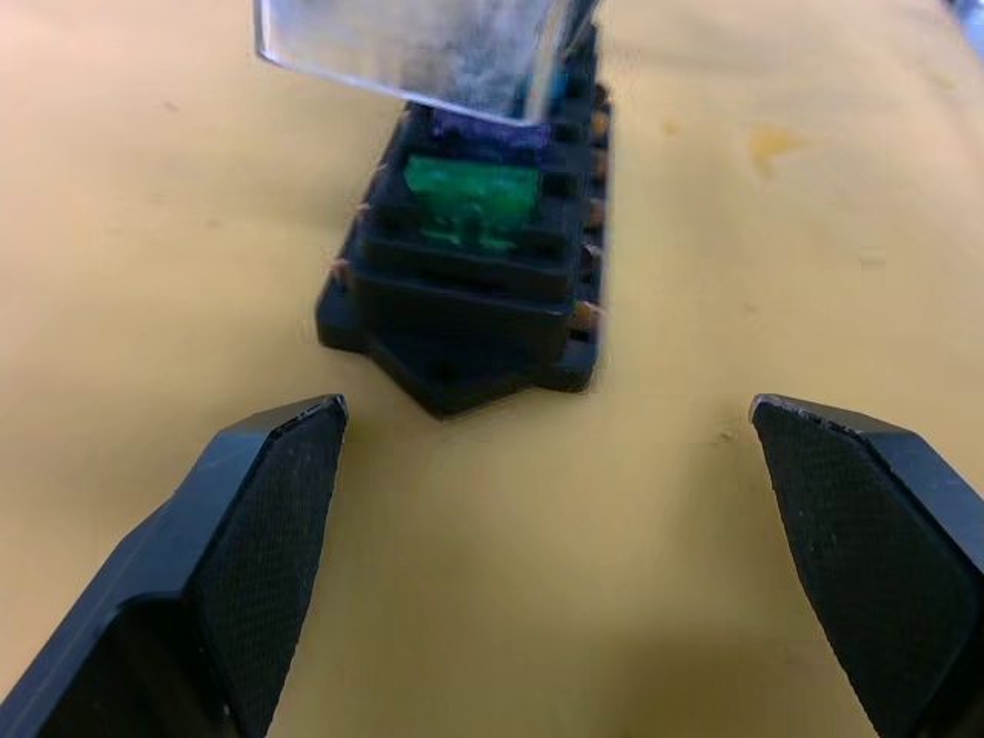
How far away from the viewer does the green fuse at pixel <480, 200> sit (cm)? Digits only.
10.0
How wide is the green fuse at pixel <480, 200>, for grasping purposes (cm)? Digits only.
1.9
